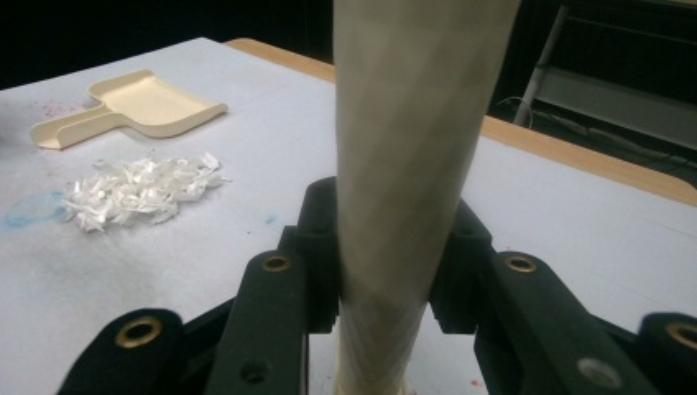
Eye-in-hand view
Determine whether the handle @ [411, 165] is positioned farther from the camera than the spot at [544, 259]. Nope
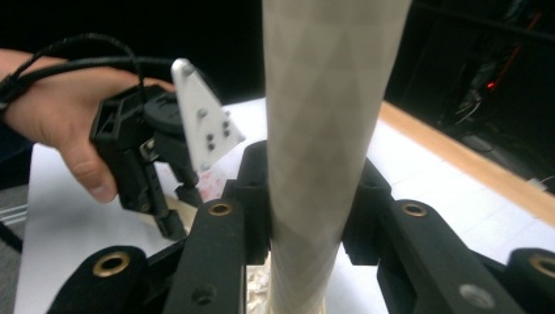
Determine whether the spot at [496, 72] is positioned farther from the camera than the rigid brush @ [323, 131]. Yep
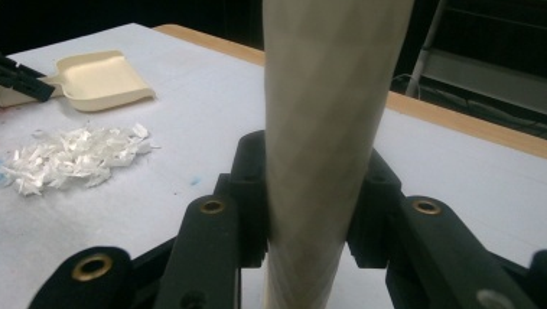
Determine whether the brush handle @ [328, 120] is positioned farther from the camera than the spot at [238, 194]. Nope
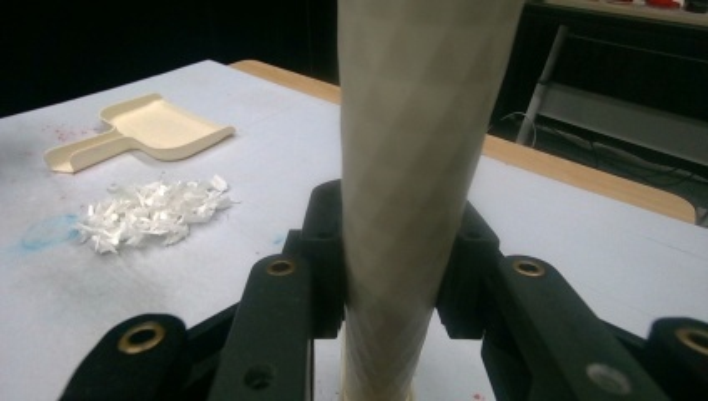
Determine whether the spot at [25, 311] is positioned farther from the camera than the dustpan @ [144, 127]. Nope
